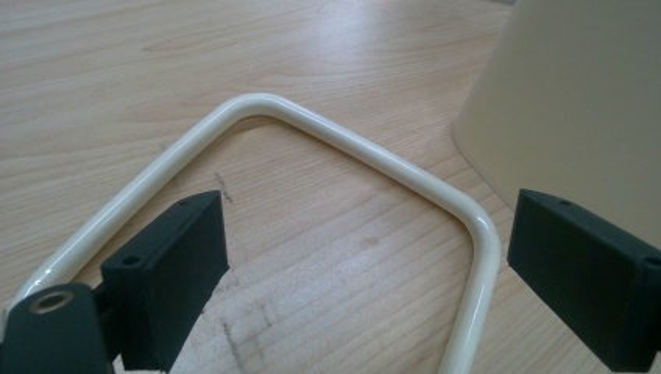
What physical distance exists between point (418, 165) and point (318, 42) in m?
0.12

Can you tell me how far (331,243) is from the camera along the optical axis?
0.529 ft

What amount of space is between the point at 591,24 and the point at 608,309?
0.10 metres

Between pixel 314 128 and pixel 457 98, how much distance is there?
104 mm

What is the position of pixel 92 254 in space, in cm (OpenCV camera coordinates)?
(-10.1, 2.9, 14.1)

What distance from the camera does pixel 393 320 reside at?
0.15m

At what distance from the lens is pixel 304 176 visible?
0.587ft

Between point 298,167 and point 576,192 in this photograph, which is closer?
point 576,192

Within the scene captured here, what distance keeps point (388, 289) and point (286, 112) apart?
0.10m

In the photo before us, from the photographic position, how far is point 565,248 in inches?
3.02

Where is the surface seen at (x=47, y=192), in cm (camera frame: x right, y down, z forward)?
(-13.5, 0.3, 16.0)

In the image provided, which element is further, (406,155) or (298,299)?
(406,155)

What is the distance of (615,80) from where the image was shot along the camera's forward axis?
0.382 feet

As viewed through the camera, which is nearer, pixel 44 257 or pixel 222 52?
pixel 44 257

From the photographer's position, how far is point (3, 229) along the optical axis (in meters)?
0.15

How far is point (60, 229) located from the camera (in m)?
0.15

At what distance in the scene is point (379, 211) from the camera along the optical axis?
0.17 m
